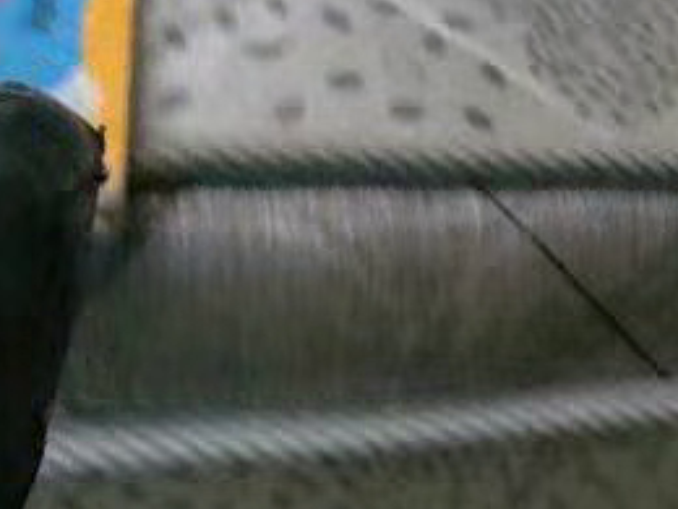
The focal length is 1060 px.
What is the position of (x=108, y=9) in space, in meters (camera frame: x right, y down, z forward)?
(-0.055, -0.058, 0.248)

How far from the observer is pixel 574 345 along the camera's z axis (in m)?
0.268

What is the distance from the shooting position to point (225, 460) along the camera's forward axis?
27.4cm

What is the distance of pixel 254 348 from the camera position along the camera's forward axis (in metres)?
0.249

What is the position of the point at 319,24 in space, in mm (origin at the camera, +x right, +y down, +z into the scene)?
(-5, -59, 269)

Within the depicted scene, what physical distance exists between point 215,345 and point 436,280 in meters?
0.053

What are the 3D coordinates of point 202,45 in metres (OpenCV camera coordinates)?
(-0.034, -0.051, 0.258)

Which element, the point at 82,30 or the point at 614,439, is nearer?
the point at 82,30

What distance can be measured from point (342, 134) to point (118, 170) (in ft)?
0.174

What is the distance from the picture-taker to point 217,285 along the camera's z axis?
0.239 meters

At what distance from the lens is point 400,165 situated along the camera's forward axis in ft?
0.805

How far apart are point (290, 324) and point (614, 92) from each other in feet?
0.338

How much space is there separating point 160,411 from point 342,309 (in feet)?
0.161

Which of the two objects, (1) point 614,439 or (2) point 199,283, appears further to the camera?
(1) point 614,439

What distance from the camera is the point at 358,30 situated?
270 mm

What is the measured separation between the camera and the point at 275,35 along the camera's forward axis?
264 mm

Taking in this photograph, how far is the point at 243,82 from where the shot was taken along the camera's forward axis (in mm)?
253

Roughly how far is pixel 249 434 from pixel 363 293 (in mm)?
48

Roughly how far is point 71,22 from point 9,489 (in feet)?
0.590

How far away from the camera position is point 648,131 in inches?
10.41
